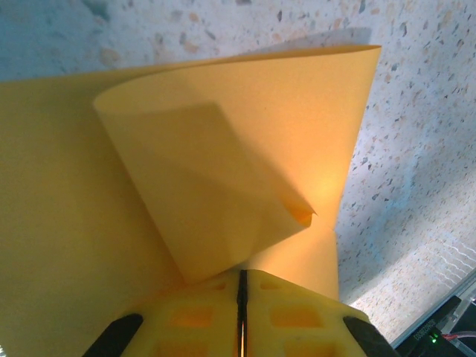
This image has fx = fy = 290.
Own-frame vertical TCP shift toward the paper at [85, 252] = up
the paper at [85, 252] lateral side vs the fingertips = left
